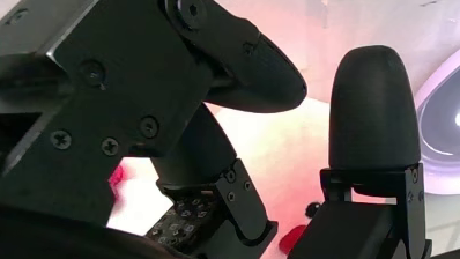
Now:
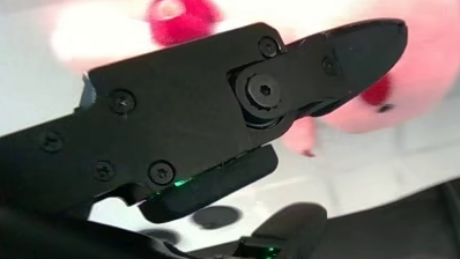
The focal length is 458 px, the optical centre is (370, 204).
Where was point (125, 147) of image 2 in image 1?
on the gripper
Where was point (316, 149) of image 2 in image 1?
out of view
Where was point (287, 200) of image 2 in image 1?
out of view
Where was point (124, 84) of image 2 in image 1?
on the gripper
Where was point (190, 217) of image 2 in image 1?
out of view
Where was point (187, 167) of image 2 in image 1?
on the gripper
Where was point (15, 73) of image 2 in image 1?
out of view
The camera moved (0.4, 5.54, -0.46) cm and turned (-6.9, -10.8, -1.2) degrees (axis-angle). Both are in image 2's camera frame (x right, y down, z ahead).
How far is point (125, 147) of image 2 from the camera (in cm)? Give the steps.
In image 1: it moves with the camera, so can't triangulate
Depth ≈ 7.1 cm
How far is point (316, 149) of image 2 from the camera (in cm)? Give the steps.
In image 1: out of view, so can't triangulate
Depth ≈ 46.4 cm
